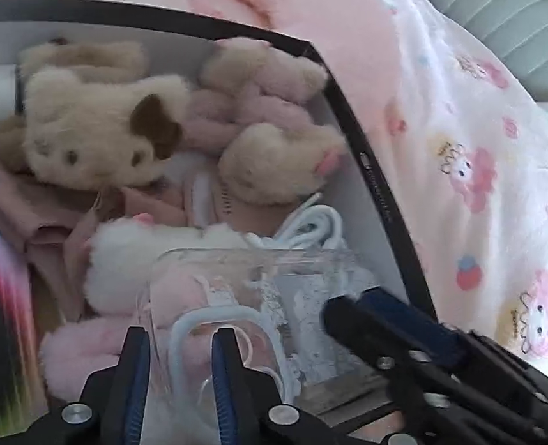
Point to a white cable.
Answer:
[309, 223]

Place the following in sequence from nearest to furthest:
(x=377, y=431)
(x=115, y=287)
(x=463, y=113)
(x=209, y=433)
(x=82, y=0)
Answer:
(x=209, y=433), (x=115, y=287), (x=82, y=0), (x=377, y=431), (x=463, y=113)

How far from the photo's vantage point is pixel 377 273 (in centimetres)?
23.2

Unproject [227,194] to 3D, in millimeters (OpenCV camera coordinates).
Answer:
(-27, -16, 227)

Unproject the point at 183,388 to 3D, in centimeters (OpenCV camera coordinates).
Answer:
(-2.7, 5.4, 11.6)

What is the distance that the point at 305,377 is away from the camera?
152mm

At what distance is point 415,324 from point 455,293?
0.685 feet

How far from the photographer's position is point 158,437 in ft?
0.36

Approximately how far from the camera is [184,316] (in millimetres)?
127

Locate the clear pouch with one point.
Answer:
(245,297)

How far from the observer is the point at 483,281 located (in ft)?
1.13

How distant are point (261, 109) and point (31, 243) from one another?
0.14 m

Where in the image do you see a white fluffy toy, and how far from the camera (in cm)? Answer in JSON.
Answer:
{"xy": [130, 252], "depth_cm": 14.6}

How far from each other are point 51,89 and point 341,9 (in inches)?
11.86

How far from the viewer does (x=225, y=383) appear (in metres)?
0.09

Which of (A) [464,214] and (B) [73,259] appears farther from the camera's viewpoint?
(A) [464,214]

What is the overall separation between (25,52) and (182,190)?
11.8 cm

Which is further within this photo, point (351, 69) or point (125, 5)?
point (351, 69)

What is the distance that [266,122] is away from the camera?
21.0 cm

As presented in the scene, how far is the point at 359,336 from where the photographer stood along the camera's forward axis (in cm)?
15.1
